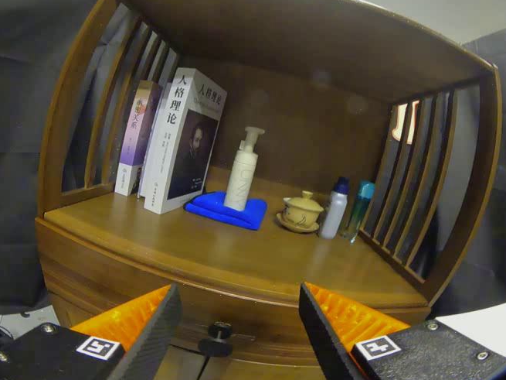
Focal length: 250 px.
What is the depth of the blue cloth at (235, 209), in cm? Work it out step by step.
Physical size ≈ 13.5 cm
Opposite edges: (192, 199), (264, 216)
Size in pixels = √((264 − 192)² + (216 − 199)²) = 74 px
Distance from the camera = focal length × physical size ÷ size in pixels = 250 × 13.5 ÷ 74 = 45.6 cm
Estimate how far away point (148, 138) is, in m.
0.43
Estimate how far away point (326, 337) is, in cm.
8.6
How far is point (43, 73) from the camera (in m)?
0.61
